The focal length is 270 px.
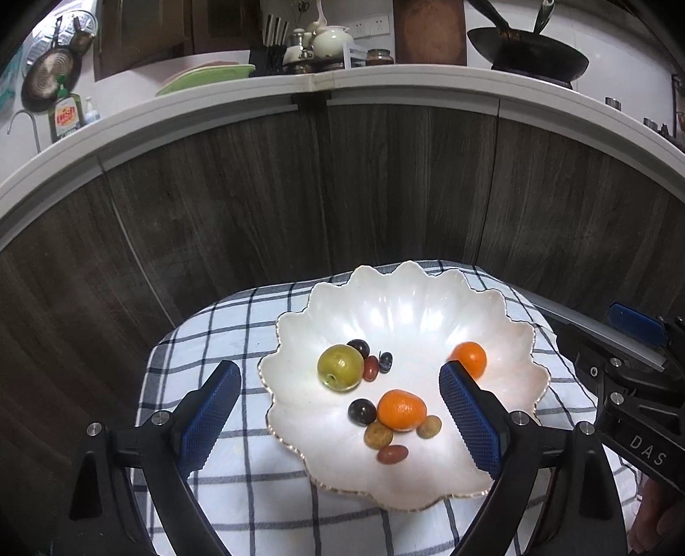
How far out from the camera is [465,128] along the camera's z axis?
36.4cm

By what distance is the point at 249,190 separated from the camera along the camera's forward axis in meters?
0.470

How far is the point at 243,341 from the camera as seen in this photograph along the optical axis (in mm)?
341

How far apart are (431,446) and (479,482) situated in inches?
2.82

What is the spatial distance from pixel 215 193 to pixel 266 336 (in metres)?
0.264

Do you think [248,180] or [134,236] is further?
[248,180]

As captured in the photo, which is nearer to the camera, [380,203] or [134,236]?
[134,236]

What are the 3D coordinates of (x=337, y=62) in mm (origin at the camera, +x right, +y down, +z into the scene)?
(-13, -776, 734)

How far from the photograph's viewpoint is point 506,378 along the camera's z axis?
23.7 centimetres

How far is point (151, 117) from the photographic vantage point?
0.250m

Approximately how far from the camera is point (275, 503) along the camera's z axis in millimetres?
177

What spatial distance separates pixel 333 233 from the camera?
0.695 metres

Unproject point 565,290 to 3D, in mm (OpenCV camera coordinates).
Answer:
(429, 18, 383)

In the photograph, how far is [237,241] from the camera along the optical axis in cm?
48.6

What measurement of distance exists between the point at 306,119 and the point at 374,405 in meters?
0.561

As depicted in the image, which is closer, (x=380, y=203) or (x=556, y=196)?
(x=556, y=196)

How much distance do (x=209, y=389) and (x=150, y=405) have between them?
28.4 cm

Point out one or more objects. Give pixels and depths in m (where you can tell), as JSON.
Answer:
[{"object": "white scalloped bowl", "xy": [408, 307], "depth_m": 0.338}, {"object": "dish soap bottle", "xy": [66, 116]}, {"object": "wok", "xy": [530, 55]}, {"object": "blue-checked cloth", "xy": [221, 333], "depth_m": 0.351}, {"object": "green plum", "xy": [341, 368], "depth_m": 0.252}]
